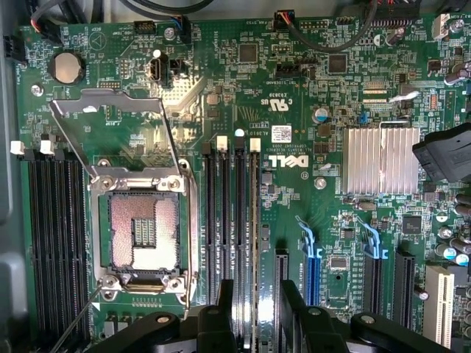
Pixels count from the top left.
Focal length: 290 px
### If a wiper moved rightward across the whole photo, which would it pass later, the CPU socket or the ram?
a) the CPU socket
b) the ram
b)

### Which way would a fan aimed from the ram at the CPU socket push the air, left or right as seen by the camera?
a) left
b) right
a)

